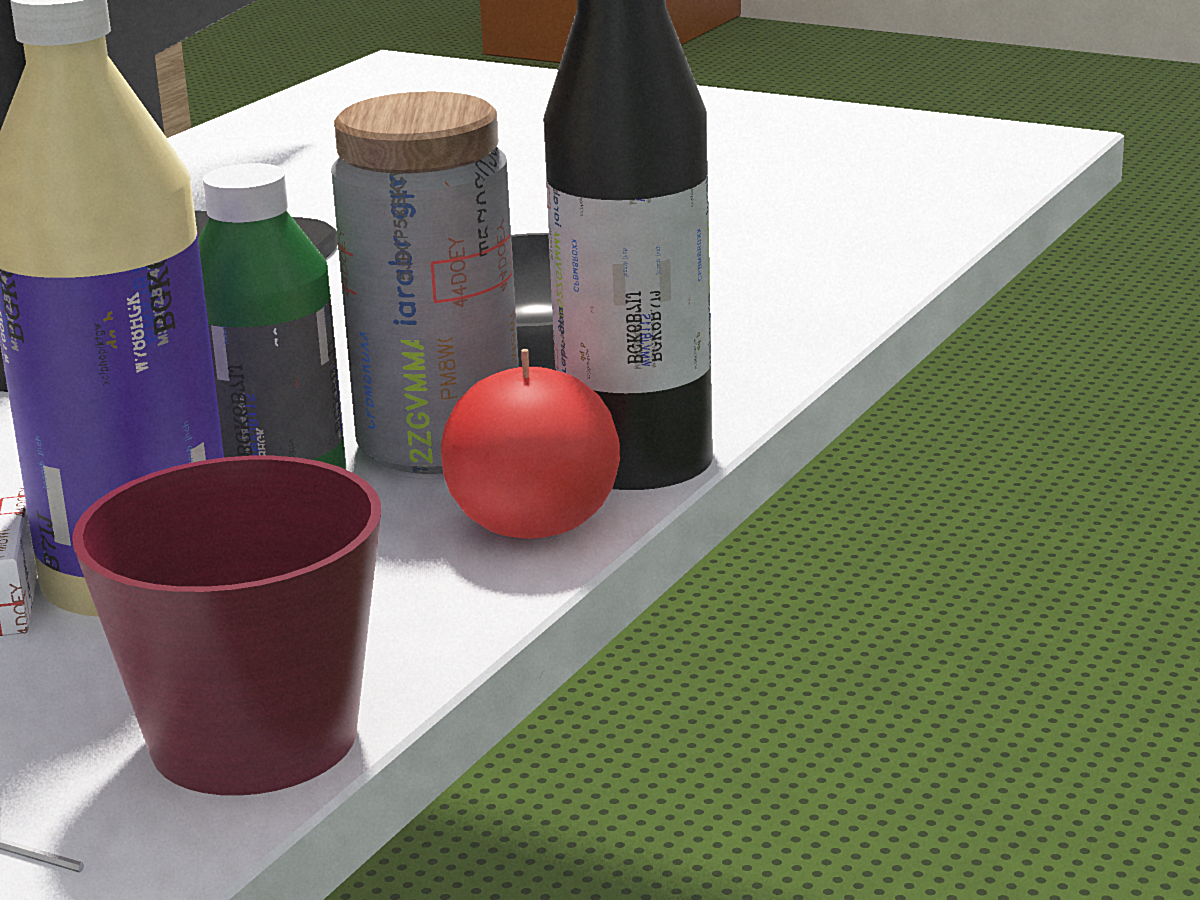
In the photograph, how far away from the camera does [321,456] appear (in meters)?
0.846

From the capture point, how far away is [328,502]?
69.1cm

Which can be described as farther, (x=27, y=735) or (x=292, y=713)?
(x=27, y=735)

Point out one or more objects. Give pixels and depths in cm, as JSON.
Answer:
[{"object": "jar", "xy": [421, 265], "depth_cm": 82.1}]

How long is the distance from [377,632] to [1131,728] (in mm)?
1223

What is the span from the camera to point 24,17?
0.702 metres

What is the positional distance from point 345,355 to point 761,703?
3.253ft

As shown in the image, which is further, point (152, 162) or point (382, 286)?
point (382, 286)

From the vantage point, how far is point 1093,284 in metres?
2.794

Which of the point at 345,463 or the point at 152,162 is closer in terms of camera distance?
the point at 152,162

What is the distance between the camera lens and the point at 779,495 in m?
2.274

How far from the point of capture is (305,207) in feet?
3.848

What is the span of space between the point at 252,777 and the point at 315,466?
0.324 ft

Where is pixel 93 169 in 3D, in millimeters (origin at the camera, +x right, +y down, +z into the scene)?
(-161, -89, 709)

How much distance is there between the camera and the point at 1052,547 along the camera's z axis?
214.6 centimetres

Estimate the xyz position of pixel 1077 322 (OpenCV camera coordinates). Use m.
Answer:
(0.575, -0.154, 2.678)

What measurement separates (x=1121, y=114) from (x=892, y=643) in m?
1.727

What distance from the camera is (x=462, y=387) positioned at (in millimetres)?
845
